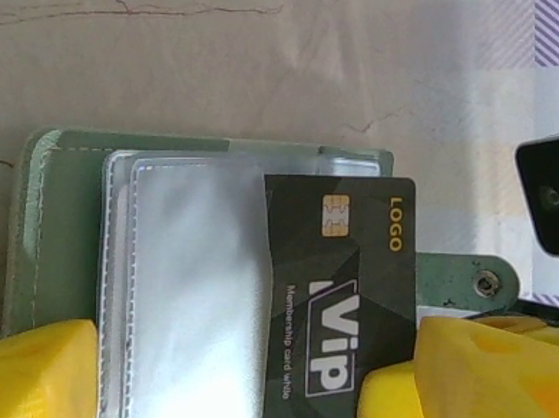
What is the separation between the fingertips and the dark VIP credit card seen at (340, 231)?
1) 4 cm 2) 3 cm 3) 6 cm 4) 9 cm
3

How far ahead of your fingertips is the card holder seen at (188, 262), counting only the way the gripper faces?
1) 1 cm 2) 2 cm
2

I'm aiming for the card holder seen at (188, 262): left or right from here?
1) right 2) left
2

